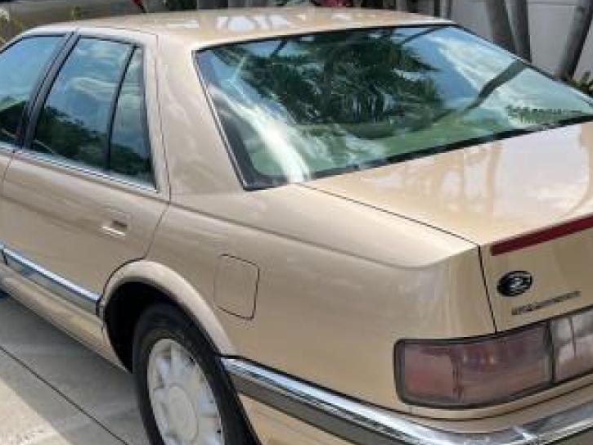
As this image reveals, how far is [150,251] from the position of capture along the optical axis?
3189 millimetres

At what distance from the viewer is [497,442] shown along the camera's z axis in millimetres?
2261

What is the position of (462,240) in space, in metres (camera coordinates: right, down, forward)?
(0.39, 0.04, 2.33)

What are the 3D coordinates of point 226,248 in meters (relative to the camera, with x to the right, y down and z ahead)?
(-0.19, 0.07, 2.86)

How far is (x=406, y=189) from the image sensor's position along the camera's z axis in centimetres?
271

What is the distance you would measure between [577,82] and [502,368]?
7025mm

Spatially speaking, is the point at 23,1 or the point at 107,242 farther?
the point at 23,1

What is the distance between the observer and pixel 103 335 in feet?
11.9

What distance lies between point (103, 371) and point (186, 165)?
172cm

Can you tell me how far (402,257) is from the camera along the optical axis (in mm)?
2369

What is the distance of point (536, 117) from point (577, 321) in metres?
1.15

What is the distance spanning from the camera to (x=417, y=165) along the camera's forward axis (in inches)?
115

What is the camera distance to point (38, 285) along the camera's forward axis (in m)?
4.10

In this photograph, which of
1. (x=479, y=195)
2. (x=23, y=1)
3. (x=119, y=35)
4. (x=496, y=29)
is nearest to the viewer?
(x=479, y=195)

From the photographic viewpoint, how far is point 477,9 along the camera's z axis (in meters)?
10.5

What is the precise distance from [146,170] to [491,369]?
1.49 m

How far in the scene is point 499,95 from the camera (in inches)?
139

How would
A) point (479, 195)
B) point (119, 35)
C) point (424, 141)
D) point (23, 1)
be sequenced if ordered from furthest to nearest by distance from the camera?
point (23, 1) > point (119, 35) > point (424, 141) > point (479, 195)

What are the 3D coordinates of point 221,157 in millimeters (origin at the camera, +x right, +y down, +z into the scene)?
(-219, -192, 3022)

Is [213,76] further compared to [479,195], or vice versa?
[213,76]

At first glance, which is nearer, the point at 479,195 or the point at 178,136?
the point at 479,195

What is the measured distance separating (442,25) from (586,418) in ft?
6.84

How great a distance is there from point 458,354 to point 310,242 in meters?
0.52
